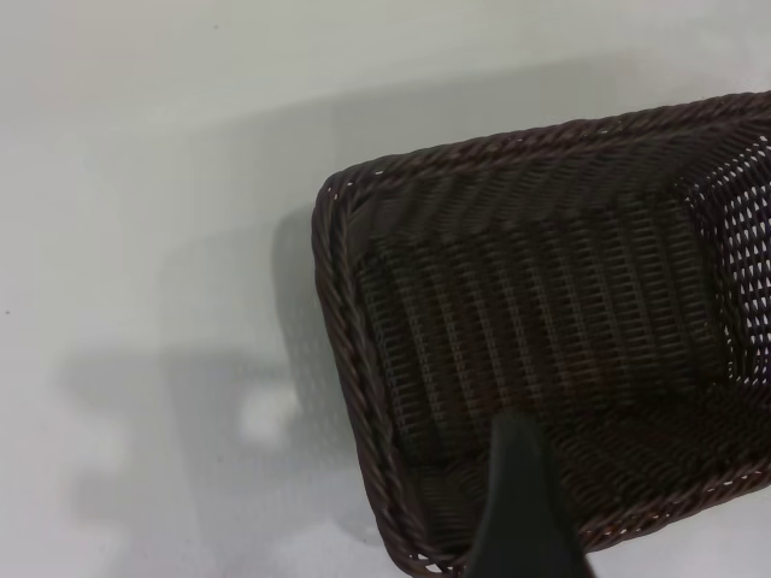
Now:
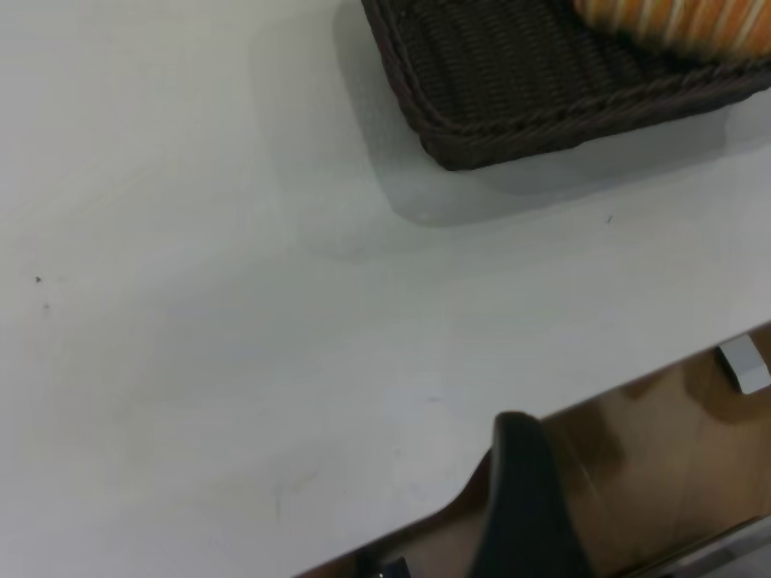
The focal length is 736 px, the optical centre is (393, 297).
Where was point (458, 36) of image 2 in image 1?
[428, 297]
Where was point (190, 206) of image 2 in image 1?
[74, 520]
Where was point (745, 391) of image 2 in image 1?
hidden
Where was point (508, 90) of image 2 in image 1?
[481, 381]
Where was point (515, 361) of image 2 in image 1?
out of view
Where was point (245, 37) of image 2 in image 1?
[157, 263]
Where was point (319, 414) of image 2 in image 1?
out of view
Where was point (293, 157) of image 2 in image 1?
[213, 446]
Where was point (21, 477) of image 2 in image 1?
out of view
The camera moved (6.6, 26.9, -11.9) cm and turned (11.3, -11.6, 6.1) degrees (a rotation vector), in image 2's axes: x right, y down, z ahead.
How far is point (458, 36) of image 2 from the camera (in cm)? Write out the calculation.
In image 1: (428, 297)
Lens distortion: small
Without the rotation = (428, 297) rotated by (-11.3, 11.6, -6.1) degrees = (591, 434)
Parallax in y = 434 - 36 = 398 px
Pixels from centre = 434 - 297 = 137 px
Depth = (focal length * move down - pixels from centre * move ahead) / parallax = (736 * 26.9 - 137 * (-11.9)) / 398 = (19798.4 - (-1630.3)) / 398 = 21428.7 / 398 = 53.8 cm
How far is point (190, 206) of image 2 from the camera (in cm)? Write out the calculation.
In image 1: (74, 520)
Lens distortion: small
Without the rotation = (74, 520) rotated by (-11.3, 11.6, -6.1) degrees = (253, 697)
Parallax in y = 697 - 206 = 491 px
Pixels from centre = 697 - 297 = 400 px
Depth = (focal length * move down - pixels from centre * move ahead) / parallax = (736 * 26.9 - 400 * (-11.9)) / 491 = (19798.4 - (-4760)) / 491 = 24558.4 / 491 = 50.0 cm
